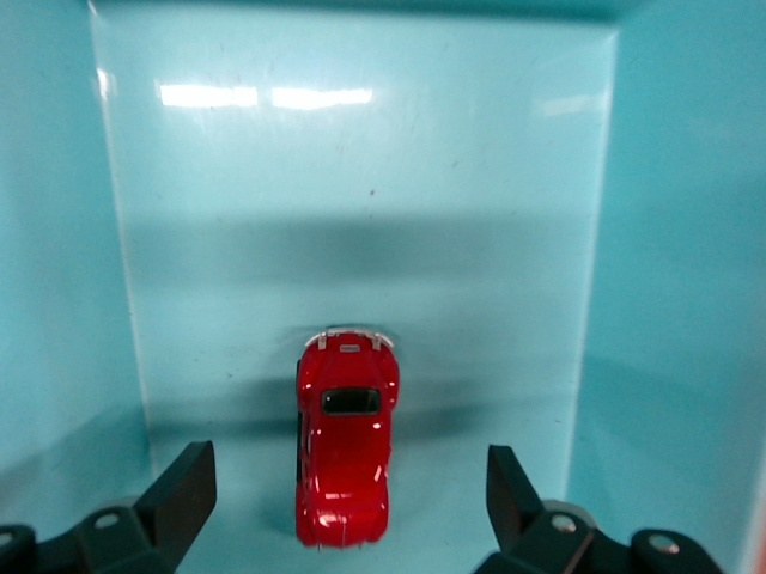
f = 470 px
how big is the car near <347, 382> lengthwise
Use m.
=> It measures roughly 0.095 metres.
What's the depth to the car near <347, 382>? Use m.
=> 0.187 metres from the camera.
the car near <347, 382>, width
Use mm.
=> Maybe 39 millimetres.
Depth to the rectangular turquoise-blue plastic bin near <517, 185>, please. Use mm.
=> Estimated at 214 millimetres.
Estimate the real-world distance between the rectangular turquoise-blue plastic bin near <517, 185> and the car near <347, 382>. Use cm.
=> It comes to 11.7 centimetres.
